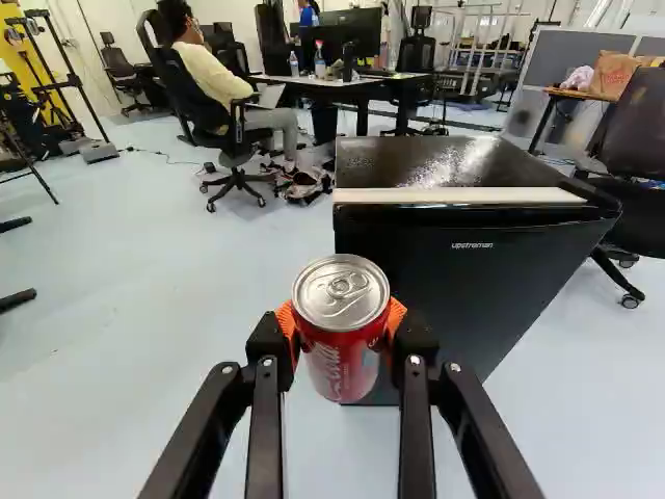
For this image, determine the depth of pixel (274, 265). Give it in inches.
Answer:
57.9in.
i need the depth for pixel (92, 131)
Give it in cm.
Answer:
395.0cm.
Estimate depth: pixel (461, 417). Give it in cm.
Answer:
10.8cm.
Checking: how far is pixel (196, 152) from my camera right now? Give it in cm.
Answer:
316.2cm.
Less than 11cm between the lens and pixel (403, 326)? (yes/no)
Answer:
No.
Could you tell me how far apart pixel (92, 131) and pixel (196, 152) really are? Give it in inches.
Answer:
97.6in.
